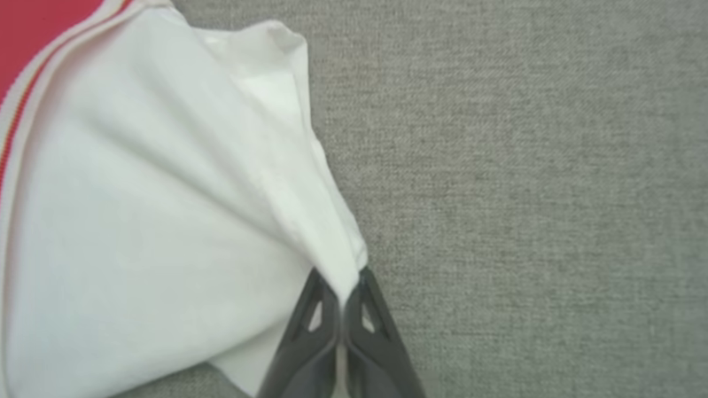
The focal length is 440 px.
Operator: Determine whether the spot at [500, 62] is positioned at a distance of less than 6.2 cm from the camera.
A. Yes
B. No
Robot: B.
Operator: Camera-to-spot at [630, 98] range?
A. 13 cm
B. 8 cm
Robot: A.
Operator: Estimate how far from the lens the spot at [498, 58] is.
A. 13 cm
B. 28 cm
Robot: A.
